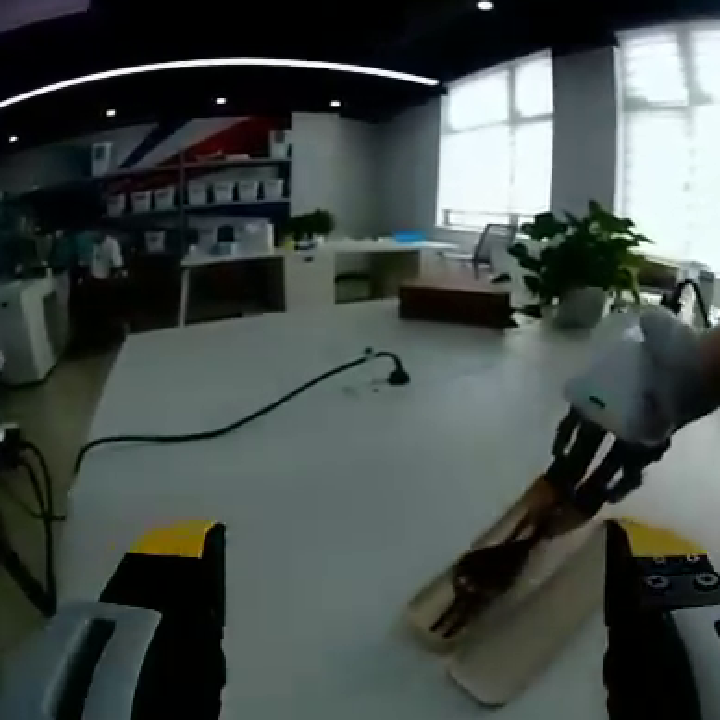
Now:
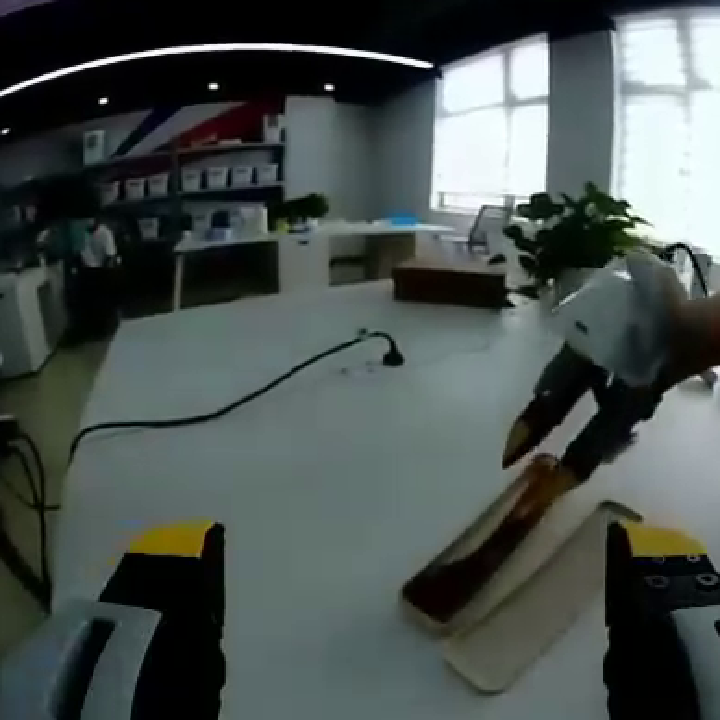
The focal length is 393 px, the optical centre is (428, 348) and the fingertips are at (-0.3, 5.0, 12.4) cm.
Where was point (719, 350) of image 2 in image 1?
out of view
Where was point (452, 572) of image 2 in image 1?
[455, 591]
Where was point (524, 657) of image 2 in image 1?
[527, 672]
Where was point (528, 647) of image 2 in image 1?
[531, 662]
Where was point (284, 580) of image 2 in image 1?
[287, 595]
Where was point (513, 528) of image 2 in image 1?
[515, 548]
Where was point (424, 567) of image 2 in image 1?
[427, 586]
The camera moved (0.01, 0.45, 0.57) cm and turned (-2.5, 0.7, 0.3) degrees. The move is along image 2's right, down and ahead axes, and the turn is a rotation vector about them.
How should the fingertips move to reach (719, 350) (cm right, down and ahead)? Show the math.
Match in image 1: out of view, so can't triangulate
Depth by eye ≈ 22.3 cm
Right of the camera ≈ 20.7 cm
Down from the camera ≈ 0.2 cm
From the fingertips = (right, down, depth) − fingertips = (20.7, 0.2, 22.3) − (-0.3, 5.0, 12.4) = (21.0, -4.8, 9.9) cm
Would the fingertips close on that exact spot? no
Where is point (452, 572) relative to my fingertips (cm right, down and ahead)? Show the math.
Match in image 1: (455, 591)
Lens distortion: too large to triangulate
Depth by eye ≈ 28.0 cm
Right of the camera ≈ 1.9 cm
Down from the camera ≈ 18.1 cm
From the fingertips = (right, down, depth) − fingertips = (1.9, 18.1, 28.0) − (-0.3, 5.0, 12.4) = (2.2, 13.1, 15.6) cm
Would the fingertips close on that exact spot? no
